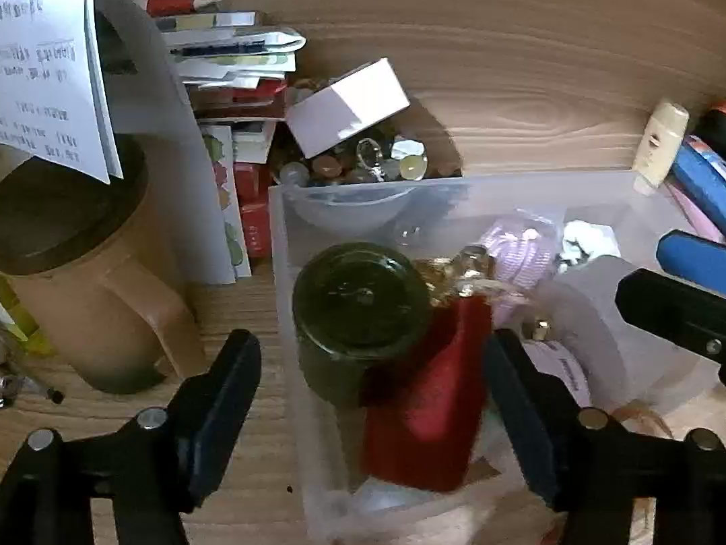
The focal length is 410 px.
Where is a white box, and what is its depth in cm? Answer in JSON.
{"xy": [347, 104], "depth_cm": 23.6}
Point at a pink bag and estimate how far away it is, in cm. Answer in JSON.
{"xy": [515, 246], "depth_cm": 19.7}
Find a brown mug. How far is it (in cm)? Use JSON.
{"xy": [84, 266], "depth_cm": 12.6}
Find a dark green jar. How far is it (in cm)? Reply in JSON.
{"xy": [360, 307], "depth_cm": 12.6}
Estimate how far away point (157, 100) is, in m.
0.153
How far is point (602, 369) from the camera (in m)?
0.135
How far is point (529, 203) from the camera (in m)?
0.242
